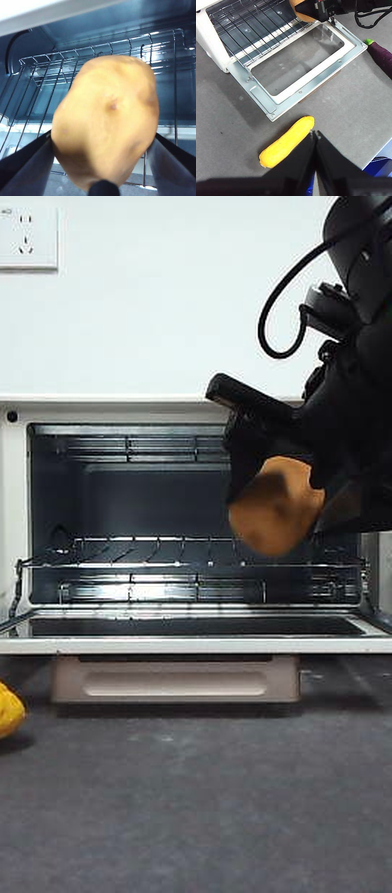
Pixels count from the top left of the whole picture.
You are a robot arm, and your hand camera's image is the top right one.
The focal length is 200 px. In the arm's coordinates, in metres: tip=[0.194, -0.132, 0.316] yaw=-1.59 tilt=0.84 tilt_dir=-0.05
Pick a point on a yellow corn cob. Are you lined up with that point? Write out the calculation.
Yellow corn cob: pixel (286, 141)
Where the gripper would land if it went straight down: (309, 186)
Offset right in the picture ≈ -0.046 m
Offset up in the picture ≈ 0.074 m
Picture right, in the arm's axes = (cos(yaw), sin(yaw)) = (cos(-1.59), sin(-1.59)) = (-0.019, -1.000)
Picture up, in the arm's axes = (-sin(yaw), cos(yaw)) = (1.000, -0.019)
Move = offset right × picture right + offset up × picture up = -0.046 × (-0.019, -1.000) + 0.074 × (1.000, -0.019) = (0.075, 0.045) m
New position = tip + move = (0.194, -0.132) + (0.075, 0.045) = (0.269, -0.087) m
Distance to move = √(0.075² + 0.045²) = 0.087 m
Lined up (within 0.02 m)? 0.087 ≥ 0.02, so no
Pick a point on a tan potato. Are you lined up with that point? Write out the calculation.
Tan potato: pixel (299, 1)
Where the gripper would land if it went straight down: (309, 186)
Offset right in the picture ≈ -0.026 m
Offset up in the picture ≈ 0.338 m
Picture right, in the arm's axes = (cos(yaw), sin(yaw)) = (cos(-1.59), sin(-1.59)) = (-0.019, -1.000)
Picture up, in the arm's axes = (-sin(yaw), cos(yaw)) = (1.000, -0.019)
Move = offset right × picture right + offset up × picture up = -0.026 × (-0.019, -1.000) + 0.338 × (1.000, -0.019) = (0.338, 0.020) m
New position = tip + move = (0.194, -0.132) + (0.338, 0.020) = (0.532, -0.112) m
Distance to move = √(0.338² + 0.020²) = 0.339 m
Lined up (within 0.02 m)? 0.339 ≥ 0.02, so no
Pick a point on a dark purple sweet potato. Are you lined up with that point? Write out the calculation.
Dark purple sweet potato: pixel (391, 64)
Where the gripper would land if it went straight down: (309, 186)
Offset right in the picture ≈ 0.193 m
Offset up in the picture ≈ 0.265 m
Picture right, in the arm's axes = (cos(yaw), sin(yaw)) = (cos(-1.59), sin(-1.59)) = (-0.019, -1.000)
Picture up, in the arm's axes = (-sin(yaw), cos(yaw)) = (1.000, -0.019)
Move = offset right × picture right + offset up × picture up = 0.193 × (-0.019, -1.000) + 0.265 × (1.000, -0.019) = (0.261, -0.198) m
New position = tip + move = (0.194, -0.132) + (0.261, -0.198) = (0.455, -0.330) m
Distance to move = √(0.261² + (-0.198)²) = 0.328 m
Lined up (within 0.02 m)? 0.328 ≥ 0.02, so no
